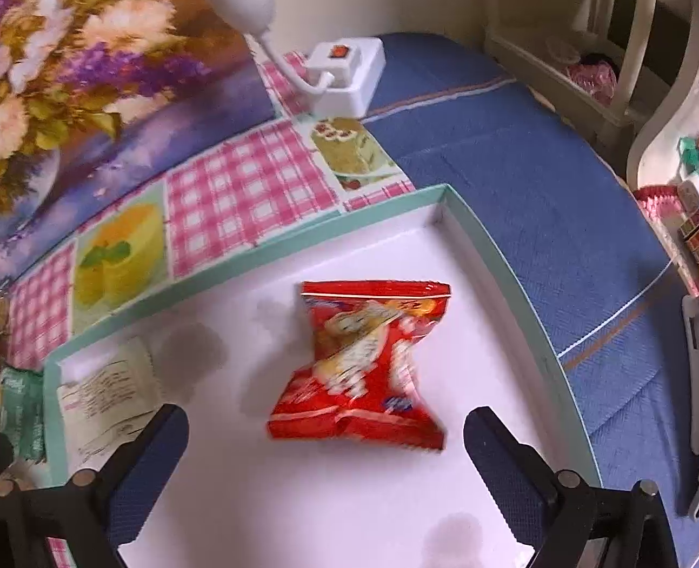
(1) Can you measure the spot at pixel x=318, y=414 to the spot at pixel x=191, y=406?
A. 0.091 m
B. 0.275 m
C. 0.478 m
D. 0.158 m
Solution: A. 0.091 m
(2) How far off is the spot at pixel x=476, y=65 from whoever took this picture?
A. 0.287 m
B. 0.144 m
Solution: A. 0.287 m
(3) Please report the distance between the lens and the spot at pixel x=318, y=414.
A. 0.075 m
B. 0.201 m
C. 0.122 m
Solution: C. 0.122 m
(4) Can you see whether the spot at pixel x=291, y=381 or the spot at pixel x=349, y=153 is farther from the camera?
A. the spot at pixel x=349, y=153
B. the spot at pixel x=291, y=381
Solution: A. the spot at pixel x=349, y=153
(5) The spot at pixel x=190, y=196 vs the spot at pixel x=112, y=345: is the first one farther from the camera?
A. No
B. Yes
Solution: B. Yes
